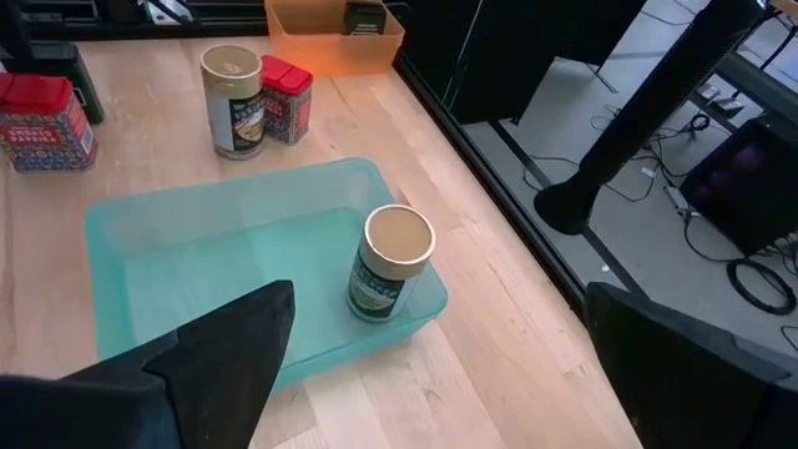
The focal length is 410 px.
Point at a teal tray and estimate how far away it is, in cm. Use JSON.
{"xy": [192, 243], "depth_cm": 39.1}
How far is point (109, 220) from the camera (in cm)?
32.8
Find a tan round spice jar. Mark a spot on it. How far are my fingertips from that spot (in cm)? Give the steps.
Where the fingertips would meet: pixel (441, 295), depth ~ 10.9 cm
Tan round spice jar: pixel (397, 238), depth ~ 31.7 cm
Ahead = object depth - fingertip depth = 31.7 - 10.9 = 20.8 cm
Right of the fingertips ~ -1.4 cm
Down from the fingertips ~ -0.9 cm
Distance = sqrt(ahead**2 + right**2 + down**2) = sqrt(20.8**2 + (-1.4)**2 + (-0.9)**2) = 20.9 cm
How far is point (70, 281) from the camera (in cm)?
34.4
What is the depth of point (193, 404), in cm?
6.5
